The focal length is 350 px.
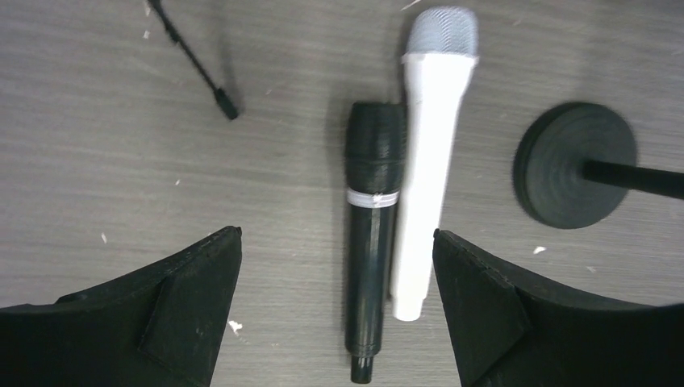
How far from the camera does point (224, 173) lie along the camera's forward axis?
260 millimetres

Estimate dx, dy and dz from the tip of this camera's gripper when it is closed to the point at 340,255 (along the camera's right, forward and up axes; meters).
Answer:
(0.002, 0.141, -0.032)

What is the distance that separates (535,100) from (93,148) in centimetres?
34.0

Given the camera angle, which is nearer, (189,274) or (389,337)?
(189,274)

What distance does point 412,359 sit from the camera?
0.326 m

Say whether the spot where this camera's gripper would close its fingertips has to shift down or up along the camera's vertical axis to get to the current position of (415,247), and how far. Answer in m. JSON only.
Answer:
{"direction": "down", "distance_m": 0.022}

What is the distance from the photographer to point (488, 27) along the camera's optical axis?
26.6 centimetres

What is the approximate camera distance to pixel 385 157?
238mm

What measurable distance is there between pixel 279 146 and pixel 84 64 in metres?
0.139

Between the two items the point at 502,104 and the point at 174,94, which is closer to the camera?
the point at 174,94

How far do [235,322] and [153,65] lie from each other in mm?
206

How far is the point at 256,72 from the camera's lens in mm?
248

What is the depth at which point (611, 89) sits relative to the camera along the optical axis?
294 mm

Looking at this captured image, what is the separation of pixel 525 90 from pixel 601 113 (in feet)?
0.218

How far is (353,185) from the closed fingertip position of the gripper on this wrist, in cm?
10.1

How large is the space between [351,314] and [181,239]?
0.145 meters

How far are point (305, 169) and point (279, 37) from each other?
96 millimetres

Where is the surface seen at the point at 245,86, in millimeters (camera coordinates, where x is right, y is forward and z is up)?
(-69, 249, 78)

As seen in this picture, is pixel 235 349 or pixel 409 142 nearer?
pixel 409 142

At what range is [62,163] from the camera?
242 mm

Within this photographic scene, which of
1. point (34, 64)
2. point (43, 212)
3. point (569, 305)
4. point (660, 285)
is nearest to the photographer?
point (569, 305)

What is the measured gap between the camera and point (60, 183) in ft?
0.801

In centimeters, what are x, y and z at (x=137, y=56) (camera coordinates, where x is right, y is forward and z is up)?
(-13.8, 23.4, 9.4)

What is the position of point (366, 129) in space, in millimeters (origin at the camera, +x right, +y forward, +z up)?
(17, 234, 44)

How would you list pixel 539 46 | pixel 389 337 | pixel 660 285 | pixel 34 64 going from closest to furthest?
pixel 34 64 → pixel 539 46 → pixel 389 337 → pixel 660 285

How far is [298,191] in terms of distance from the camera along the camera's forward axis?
0.272 meters

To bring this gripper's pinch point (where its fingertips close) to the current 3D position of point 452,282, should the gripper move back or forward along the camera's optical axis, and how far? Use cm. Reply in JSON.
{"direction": "back", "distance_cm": 2.7}
